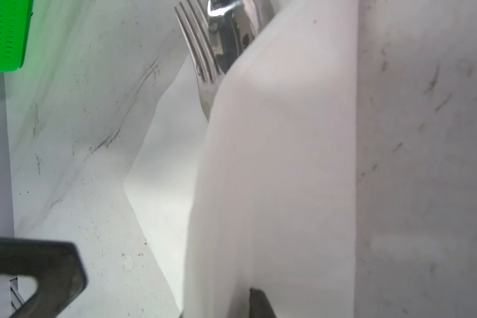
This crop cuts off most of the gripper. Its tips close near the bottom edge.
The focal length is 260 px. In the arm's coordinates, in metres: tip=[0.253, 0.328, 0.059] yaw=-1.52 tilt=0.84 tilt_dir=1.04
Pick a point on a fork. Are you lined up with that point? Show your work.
Fork: pixel (193, 17)
Where the gripper would land if it went straight down: (277, 267)
Offset right in the image ~ -0.053 m
Offset up in the image ~ 0.121 m
Image right, in the arm's axes = (cos(yaw), sin(yaw)) = (cos(-1.52), sin(-1.52)) = (0.051, -0.999)
Image up, in the arm's axes = (-sin(yaw), cos(yaw)) = (0.999, 0.051)
Move = offset right * image right + offset up * image up = -0.053 * (0.051, -0.999) + 0.121 * (0.999, 0.051) = (0.118, 0.059) m
Target = tip + move = (0.253, 0.328) + (0.118, 0.059) = (0.371, 0.387) m
Distance to move = sqrt(0.118**2 + 0.059**2) = 0.132 m
Lined up (within 0.02 m)? 0.132 >= 0.02, so no
